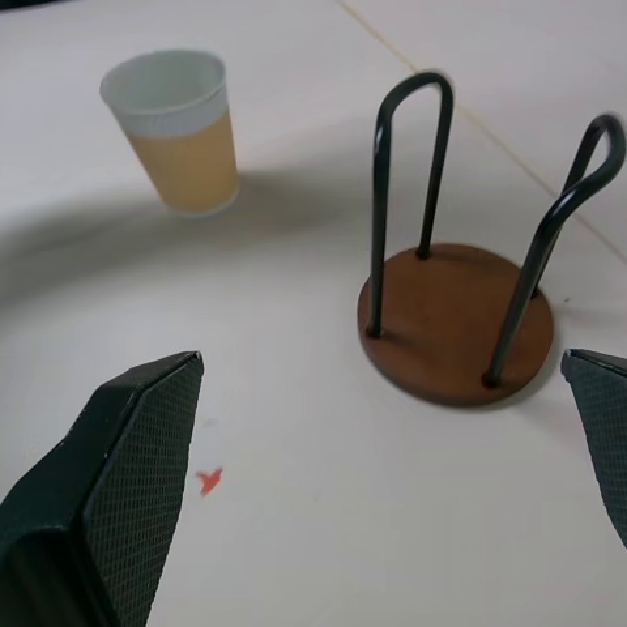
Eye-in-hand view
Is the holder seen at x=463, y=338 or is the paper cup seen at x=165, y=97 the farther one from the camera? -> Comparing the paper cup seen at x=165, y=97 and the holder seen at x=463, y=338, the more distant object is the paper cup.
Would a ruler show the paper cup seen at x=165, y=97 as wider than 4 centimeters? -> yes
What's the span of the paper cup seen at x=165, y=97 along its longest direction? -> The longest measurement of the paper cup seen at x=165, y=97 is around 10 centimeters.
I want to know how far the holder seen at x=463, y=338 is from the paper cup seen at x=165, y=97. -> The paper cup seen at x=165, y=97 lies at a distance from the holder seen at x=463, y=338 of about 24 centimeters.
